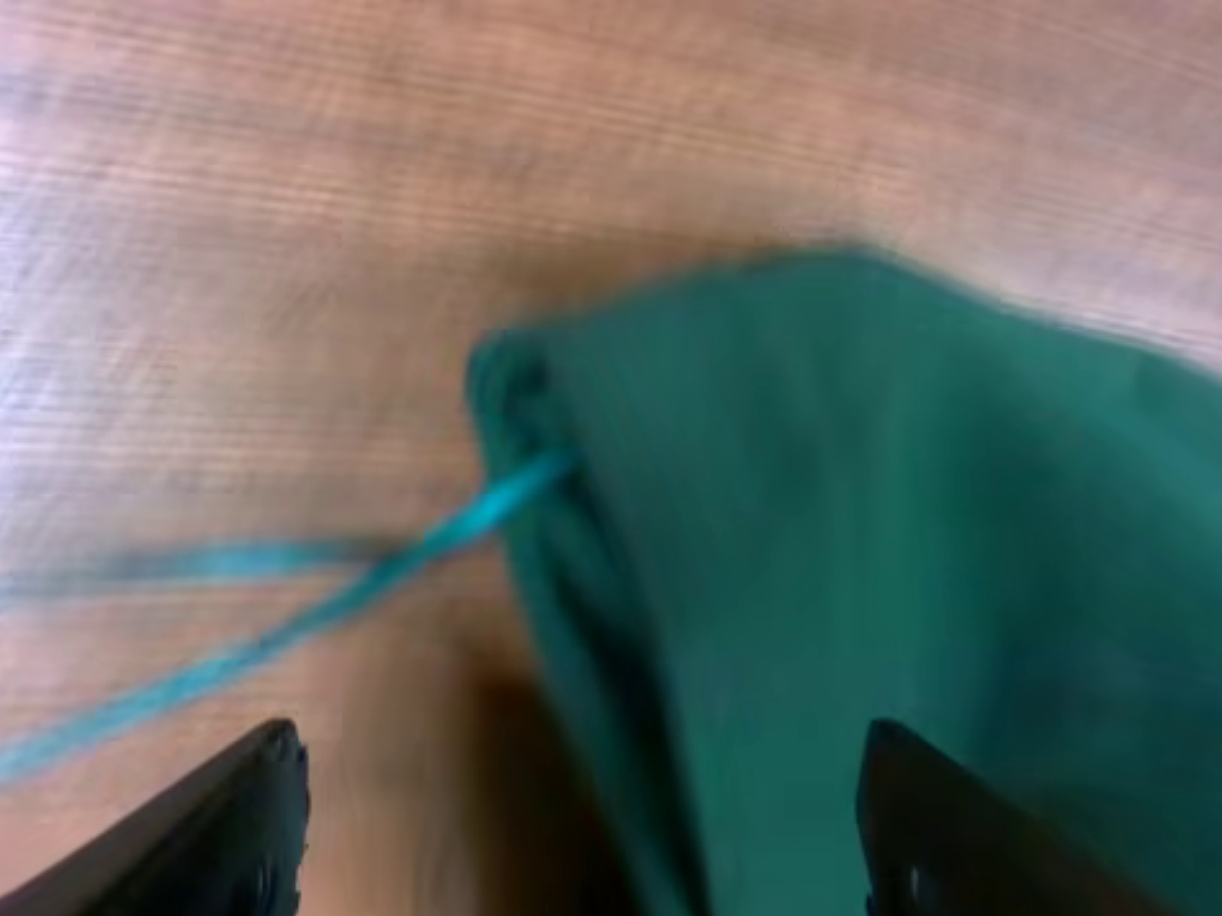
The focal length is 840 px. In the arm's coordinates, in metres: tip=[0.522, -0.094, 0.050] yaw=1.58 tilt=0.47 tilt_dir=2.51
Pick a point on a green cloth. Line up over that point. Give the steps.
Green cloth: pixel (930, 515)
Going straight down, the gripper lands at: (488, 624)
Error right in the image ≈ 0.088 m
Error up in the image ≈ 0.018 m
Image right, in the arm's axes = (cos(yaw), sin(yaw)) = (cos(1.58), sin(1.58)) = (-0.009, 1.000)
Image up, in the arm's axes = (-sin(yaw), cos(yaw)) = (-1.000, -0.009)
Move = error right * image right + error up * image up = 0.088 * (-0.009, 1.000) + 0.018 * (-1.000, -0.009) = (-0.019, 0.088) m
New position = tip + move = (0.522, -0.094) + (-0.019, 0.088) = (0.503, -0.006) m
Length of the move = sqrt((-0.019)^2 + 0.088^2) = 0.090 m
Lined up already (within 0.02 m)? 0.090 >= 0.02, so no
